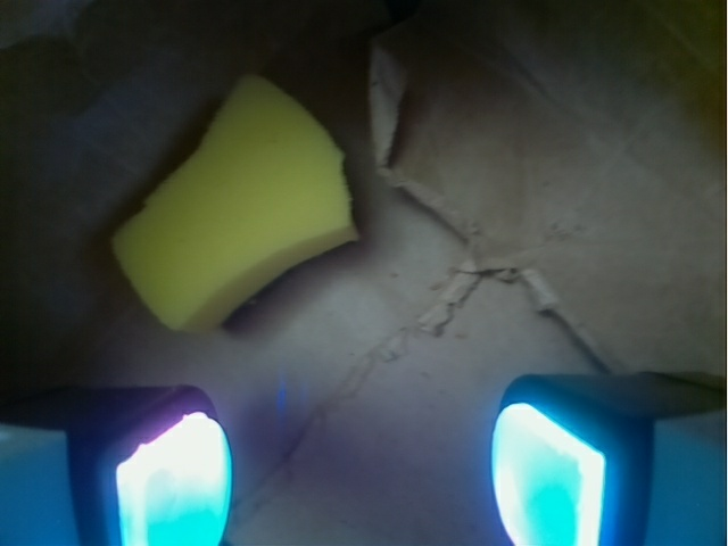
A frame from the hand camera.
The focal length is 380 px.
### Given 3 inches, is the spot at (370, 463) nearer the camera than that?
nope

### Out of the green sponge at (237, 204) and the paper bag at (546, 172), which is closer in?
the green sponge

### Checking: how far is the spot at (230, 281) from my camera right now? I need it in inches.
3 inches

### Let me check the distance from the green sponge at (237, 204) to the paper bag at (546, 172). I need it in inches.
3 inches

